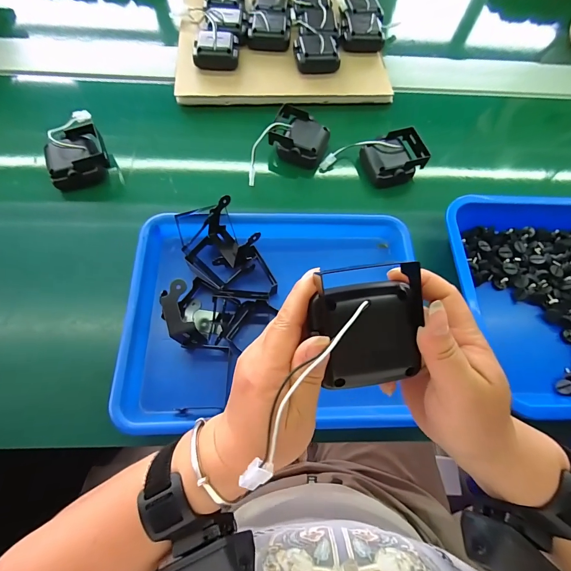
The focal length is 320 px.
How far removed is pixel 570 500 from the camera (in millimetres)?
200

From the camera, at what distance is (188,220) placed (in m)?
0.399

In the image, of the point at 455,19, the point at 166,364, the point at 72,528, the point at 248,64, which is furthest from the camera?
the point at 455,19

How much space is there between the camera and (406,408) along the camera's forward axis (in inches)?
9.76

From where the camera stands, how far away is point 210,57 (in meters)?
0.504

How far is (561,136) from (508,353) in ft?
2.694

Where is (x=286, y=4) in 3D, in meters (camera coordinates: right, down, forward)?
(0.001, -0.496, 0.562)

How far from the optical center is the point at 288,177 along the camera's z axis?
1.616 feet

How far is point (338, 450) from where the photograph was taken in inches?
21.74

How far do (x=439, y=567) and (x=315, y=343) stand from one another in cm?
20.2

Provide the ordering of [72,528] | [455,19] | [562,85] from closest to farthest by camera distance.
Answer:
[72,528], [562,85], [455,19]

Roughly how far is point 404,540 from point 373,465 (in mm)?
258

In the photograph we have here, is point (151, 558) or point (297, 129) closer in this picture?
point (151, 558)

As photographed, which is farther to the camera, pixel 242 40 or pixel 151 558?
pixel 242 40

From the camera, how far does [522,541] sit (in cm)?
20.5

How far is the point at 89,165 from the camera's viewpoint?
433 mm

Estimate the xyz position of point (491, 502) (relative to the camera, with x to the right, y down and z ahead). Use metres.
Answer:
(0.147, 0.154, 0.227)

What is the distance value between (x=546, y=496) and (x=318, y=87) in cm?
57.4

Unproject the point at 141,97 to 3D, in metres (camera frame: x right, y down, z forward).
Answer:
(-0.228, -0.297, 0.504)

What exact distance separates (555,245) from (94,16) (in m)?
1.132

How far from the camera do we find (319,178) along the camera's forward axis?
0.500 metres

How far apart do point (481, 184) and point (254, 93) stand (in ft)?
1.280

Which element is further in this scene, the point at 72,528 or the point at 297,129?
the point at 297,129
